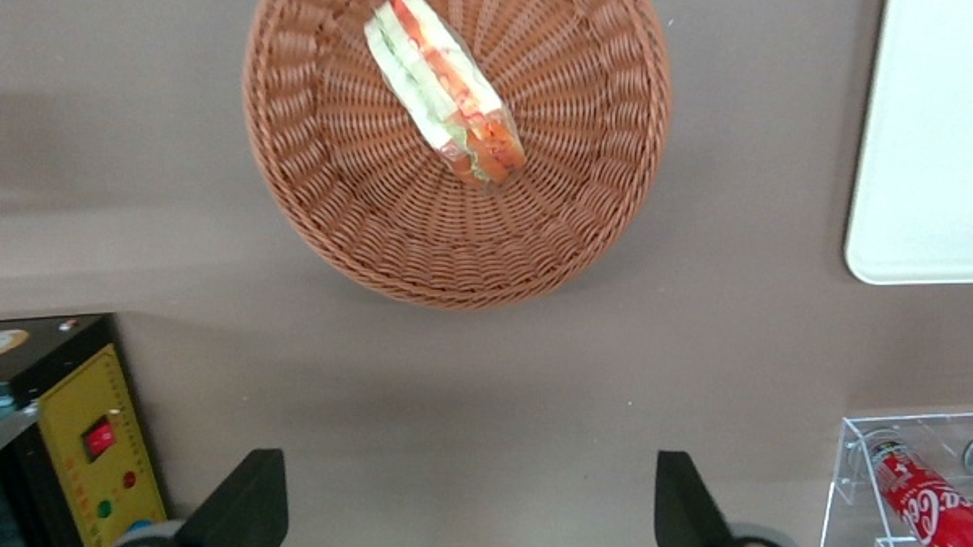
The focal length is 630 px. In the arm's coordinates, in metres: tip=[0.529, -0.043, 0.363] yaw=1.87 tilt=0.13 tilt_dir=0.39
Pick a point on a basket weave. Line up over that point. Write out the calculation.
Basket weave: at (548, 7)
Spot straight below the gripper: (498, 195)
Offset right in the picture: about 0.039 m
Offset up in the picture: about 0.138 m
Picture right, in the arm's axes = (cos(yaw), sin(yaw)) = (cos(1.87), sin(1.87)) = (-0.295, 0.956)
Picture up, in the arm's axes = (-sin(yaw), cos(yaw)) = (-0.956, -0.295)
Move = offset right * picture right + offset up * picture up = 0.039 * (-0.295, 0.956) + 0.138 * (-0.956, -0.295) = (-0.143, -0.003) m
New position = tip + move = (0.529, -0.043) + (-0.143, -0.003) = (0.386, -0.046) m
Length of the move = sqrt((-0.143)^2 + (-0.003)^2) = 0.143 m
Lined up already (within 0.02 m)? 0.143 >= 0.02, so no
